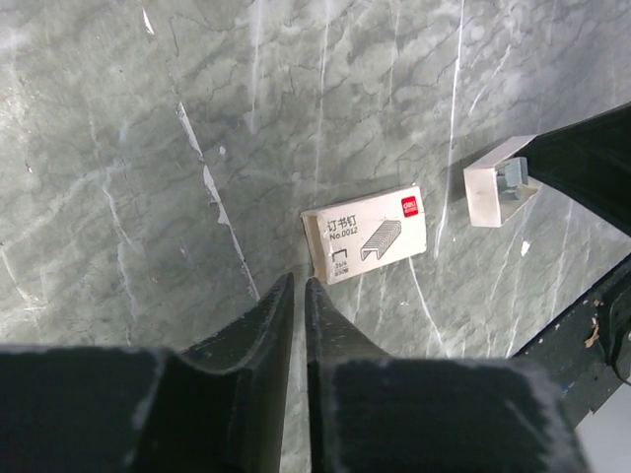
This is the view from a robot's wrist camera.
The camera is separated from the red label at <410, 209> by 16.8 centimeters.
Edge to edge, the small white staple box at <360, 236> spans 2.9 centimeters.
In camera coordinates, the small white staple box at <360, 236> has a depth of 15.7 centimeters.
